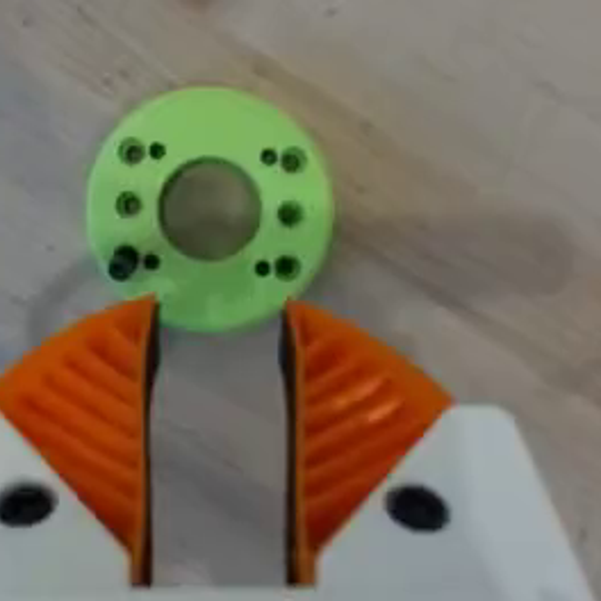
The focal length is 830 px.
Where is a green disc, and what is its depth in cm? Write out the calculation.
Location: (194, 130)
Edges: (105, 142), (314, 274)
Size in pixels = √((314 - 105)² + (274 - 142)²) = 247 px
True size ≈ 8.8 cm
Distance = focal length · true size / size in pixels = 830 · 8.8 / 247 = 29.6 cm
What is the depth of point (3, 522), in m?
0.136
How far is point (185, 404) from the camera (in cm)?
31.6
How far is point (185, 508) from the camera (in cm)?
31.8
